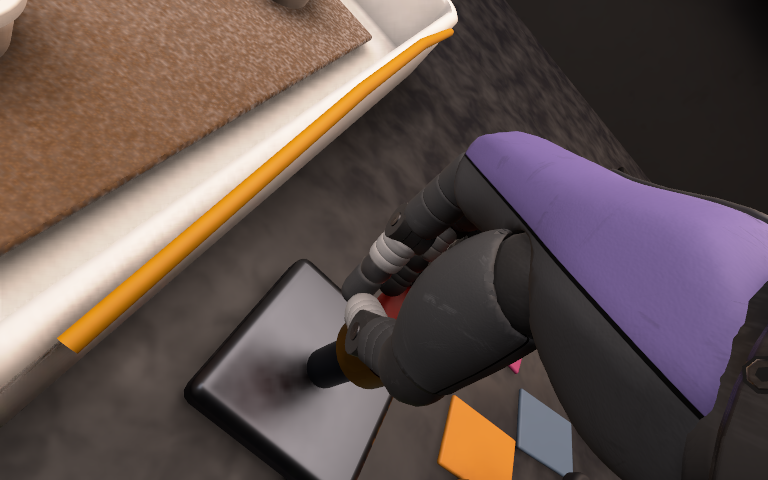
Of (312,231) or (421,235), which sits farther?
(312,231)

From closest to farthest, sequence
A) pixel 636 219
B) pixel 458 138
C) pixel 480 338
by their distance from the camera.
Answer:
pixel 636 219 → pixel 480 338 → pixel 458 138

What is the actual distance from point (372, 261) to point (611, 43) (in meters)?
1.34

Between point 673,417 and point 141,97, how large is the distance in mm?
322

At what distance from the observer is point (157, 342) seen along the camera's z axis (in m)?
0.24

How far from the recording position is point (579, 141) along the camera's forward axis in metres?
0.90

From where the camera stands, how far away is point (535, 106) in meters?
0.82

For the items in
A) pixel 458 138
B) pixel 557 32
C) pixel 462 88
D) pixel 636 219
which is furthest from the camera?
pixel 557 32

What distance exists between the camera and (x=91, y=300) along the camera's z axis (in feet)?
0.48

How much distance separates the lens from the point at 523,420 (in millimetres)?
396

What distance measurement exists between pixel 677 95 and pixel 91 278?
1.48 metres

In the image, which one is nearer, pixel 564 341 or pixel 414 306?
pixel 564 341

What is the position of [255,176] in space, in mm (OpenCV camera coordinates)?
(-56, -28, 174)

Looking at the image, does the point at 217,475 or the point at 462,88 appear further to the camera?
the point at 462,88

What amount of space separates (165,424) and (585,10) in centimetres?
138.3

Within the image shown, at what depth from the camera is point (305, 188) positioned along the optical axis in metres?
0.36

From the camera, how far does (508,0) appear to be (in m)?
1.21

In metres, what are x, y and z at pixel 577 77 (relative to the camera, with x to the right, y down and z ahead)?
(0.606, -0.509, 1.254)

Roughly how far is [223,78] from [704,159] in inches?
57.69

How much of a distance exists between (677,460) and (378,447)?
11.03 inches

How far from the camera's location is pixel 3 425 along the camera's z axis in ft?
0.61

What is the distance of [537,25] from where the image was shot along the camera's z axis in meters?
1.21

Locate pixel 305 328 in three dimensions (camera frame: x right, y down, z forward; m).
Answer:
(-0.053, 0.060, 0.271)
